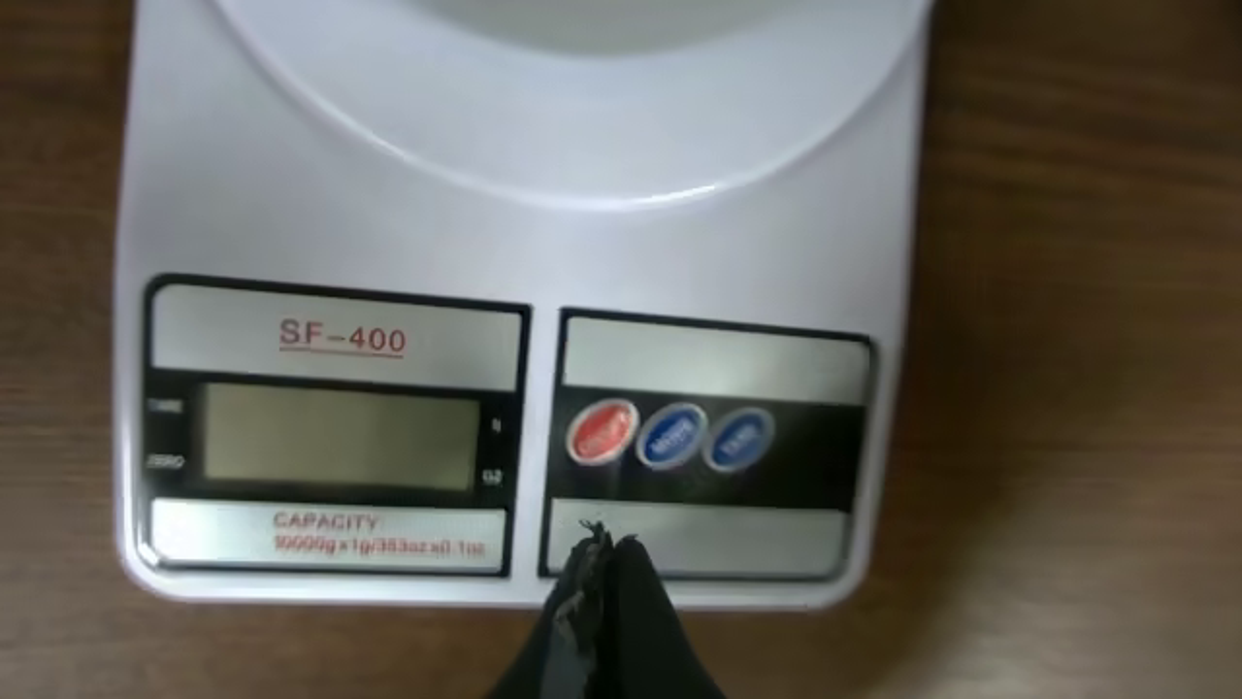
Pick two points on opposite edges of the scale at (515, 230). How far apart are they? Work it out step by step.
True span: about 15.4 cm
Edge pixels: (115, 303), (905, 303)
Apparent span = 905 - 115 = 790 px
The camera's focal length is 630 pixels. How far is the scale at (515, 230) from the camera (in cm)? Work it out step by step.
Depth = focal length * true span / apparent span = 630 * 15.4 / 790 = 12.3 cm
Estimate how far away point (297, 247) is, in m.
0.115
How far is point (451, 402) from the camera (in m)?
0.122
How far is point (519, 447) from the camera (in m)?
0.126
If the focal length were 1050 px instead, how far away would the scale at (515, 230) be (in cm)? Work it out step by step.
Depth = focal length * true span / apparent span = 1050 * 15.4 / 790 = 20.5 cm
